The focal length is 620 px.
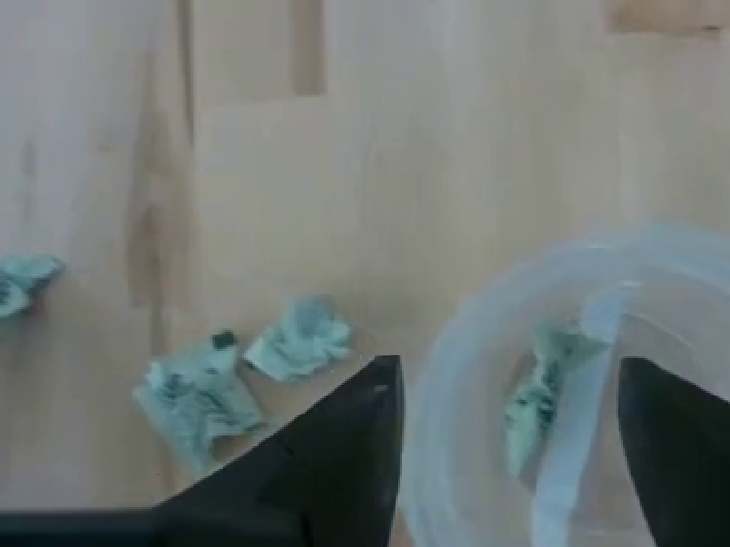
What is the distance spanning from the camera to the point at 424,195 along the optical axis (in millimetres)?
203

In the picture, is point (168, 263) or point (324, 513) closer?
point (324, 513)

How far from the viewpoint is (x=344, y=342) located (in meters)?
0.20

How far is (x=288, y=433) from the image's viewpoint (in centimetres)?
7.8

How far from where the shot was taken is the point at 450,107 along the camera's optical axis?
20.4 centimetres

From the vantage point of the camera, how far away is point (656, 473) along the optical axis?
8.4cm

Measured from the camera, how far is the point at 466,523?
0.605 ft

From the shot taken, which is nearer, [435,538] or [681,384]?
[681,384]

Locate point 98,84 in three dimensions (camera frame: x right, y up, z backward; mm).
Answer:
(-93, 67, -233)

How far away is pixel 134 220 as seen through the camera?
0.23 m

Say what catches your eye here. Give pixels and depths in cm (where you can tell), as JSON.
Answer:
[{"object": "round clear tub", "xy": [681, 336]}, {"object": "crumpled green sachet", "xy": [546, 395], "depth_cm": 18.3}]

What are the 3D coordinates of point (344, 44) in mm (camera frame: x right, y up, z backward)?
(-7, 78, -214)

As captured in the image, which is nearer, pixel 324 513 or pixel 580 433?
pixel 324 513

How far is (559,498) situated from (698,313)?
72 mm

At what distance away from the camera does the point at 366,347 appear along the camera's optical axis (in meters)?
0.20

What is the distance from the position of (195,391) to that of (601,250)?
137 millimetres

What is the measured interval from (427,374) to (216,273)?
0.08 metres

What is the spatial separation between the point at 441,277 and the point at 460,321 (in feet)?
0.05
